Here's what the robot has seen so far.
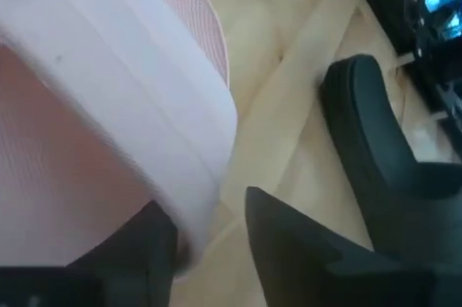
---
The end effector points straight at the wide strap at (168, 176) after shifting 1.5 centimetres left and 1.5 centimetres up.
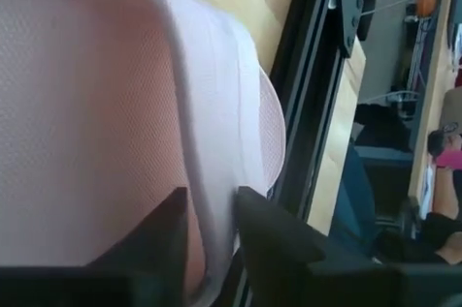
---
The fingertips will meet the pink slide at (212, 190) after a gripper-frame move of 0.3 centimetres left, 1.1 centimetres up and 1.5 centimetres back.
